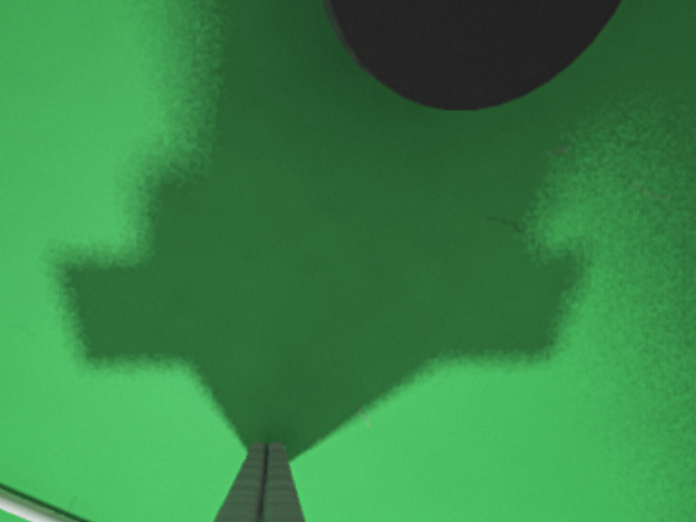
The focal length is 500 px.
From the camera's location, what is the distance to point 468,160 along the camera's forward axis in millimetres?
100

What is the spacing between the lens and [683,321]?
0.119 meters

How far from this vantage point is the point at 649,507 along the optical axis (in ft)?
0.474

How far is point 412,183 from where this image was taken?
0.331 feet

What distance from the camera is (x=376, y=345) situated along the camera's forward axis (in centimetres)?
11.5

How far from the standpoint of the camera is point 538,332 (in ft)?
0.384

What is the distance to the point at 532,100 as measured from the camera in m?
0.097
